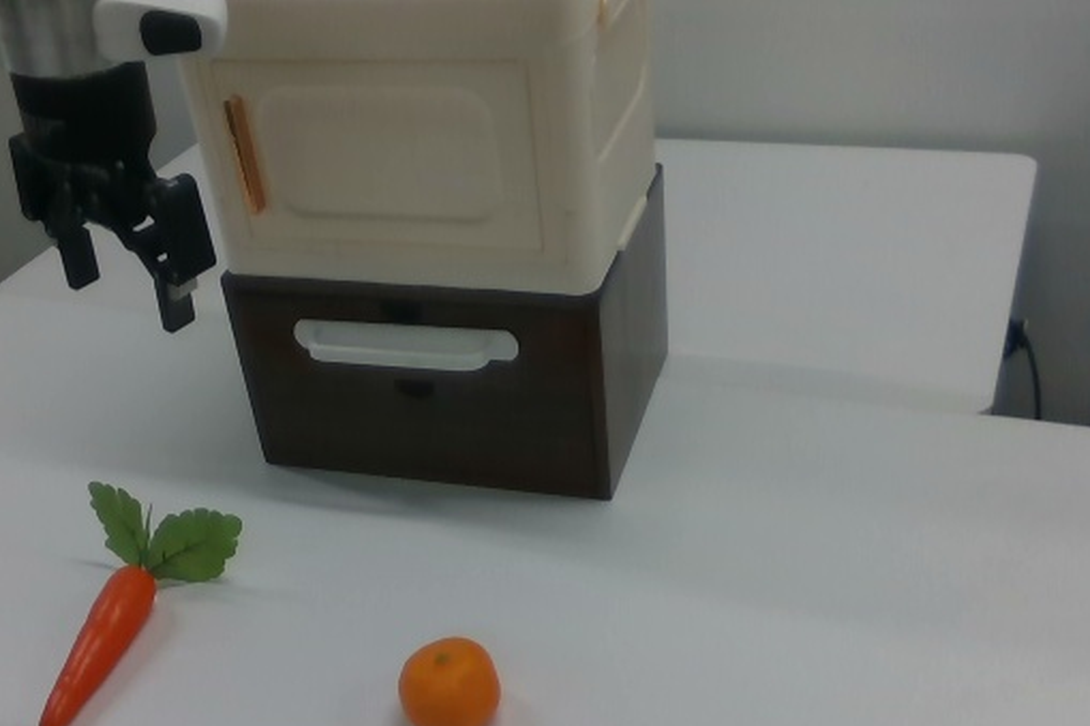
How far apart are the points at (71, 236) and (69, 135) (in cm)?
12.0
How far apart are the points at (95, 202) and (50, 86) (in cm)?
7.4
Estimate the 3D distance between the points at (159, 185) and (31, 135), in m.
0.080
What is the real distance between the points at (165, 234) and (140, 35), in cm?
11.3
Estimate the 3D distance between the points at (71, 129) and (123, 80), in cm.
4.0
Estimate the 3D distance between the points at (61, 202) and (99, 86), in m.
0.103
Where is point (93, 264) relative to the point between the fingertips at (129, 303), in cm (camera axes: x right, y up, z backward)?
-2.9, 2.7, -2.2
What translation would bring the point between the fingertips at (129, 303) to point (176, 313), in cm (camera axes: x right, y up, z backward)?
3.8, -1.0, 4.1
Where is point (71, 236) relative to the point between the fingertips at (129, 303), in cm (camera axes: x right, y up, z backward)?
-3.8, 4.3, -0.1
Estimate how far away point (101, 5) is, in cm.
69.0
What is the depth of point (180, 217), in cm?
76.1
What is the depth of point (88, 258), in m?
0.857
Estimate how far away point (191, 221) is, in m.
0.761
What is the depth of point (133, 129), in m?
0.746
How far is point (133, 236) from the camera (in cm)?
77.2
